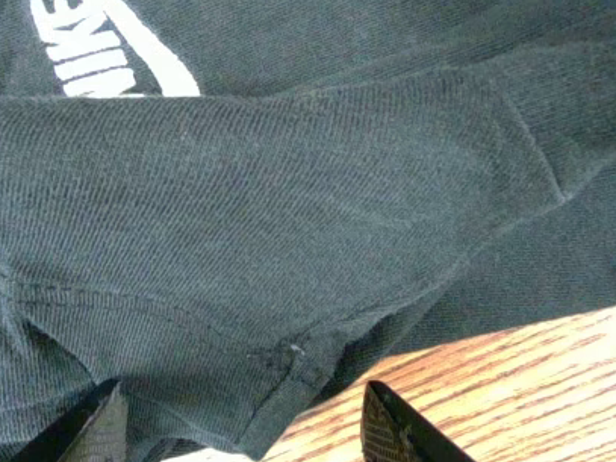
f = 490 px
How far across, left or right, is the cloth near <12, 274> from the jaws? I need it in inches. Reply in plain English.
1.7 inches left.

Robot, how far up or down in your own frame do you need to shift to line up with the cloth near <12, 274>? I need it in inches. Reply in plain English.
That's 1.0 inches up, gripper frame.

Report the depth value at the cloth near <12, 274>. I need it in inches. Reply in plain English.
Roughly 3.5 inches.

